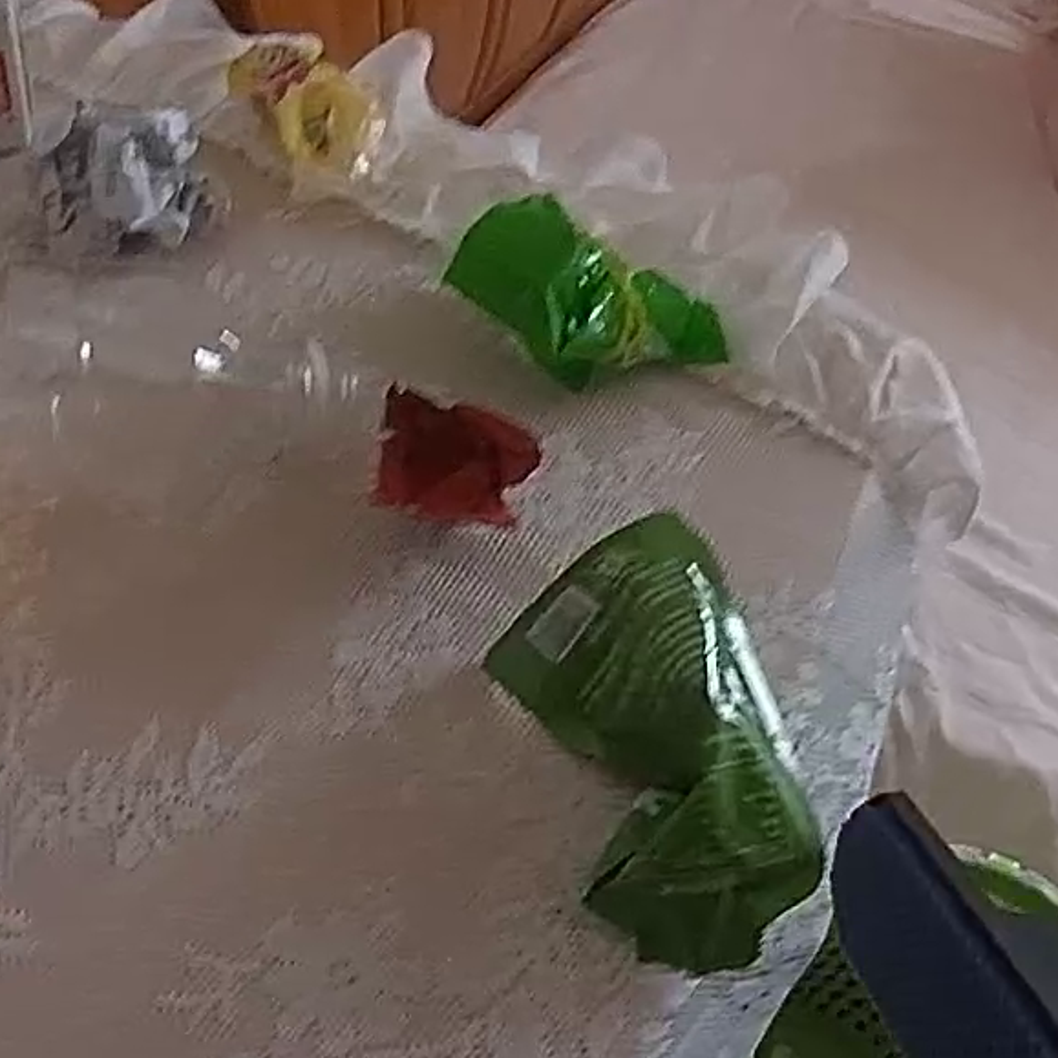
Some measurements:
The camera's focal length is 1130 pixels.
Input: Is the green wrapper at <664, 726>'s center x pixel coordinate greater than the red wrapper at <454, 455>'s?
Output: yes
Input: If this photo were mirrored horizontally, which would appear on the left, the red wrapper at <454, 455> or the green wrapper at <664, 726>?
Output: the green wrapper
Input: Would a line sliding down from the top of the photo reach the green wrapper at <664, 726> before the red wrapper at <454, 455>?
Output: no
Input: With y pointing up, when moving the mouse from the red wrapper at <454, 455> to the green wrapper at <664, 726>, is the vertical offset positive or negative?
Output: negative
